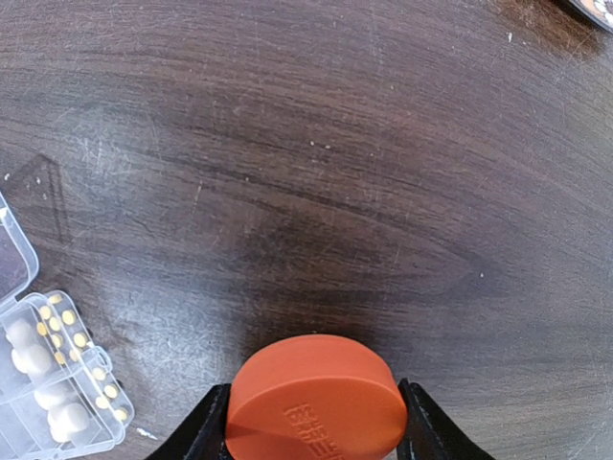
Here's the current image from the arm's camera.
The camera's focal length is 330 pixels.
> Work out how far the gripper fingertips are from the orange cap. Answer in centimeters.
2.7 centimetres.
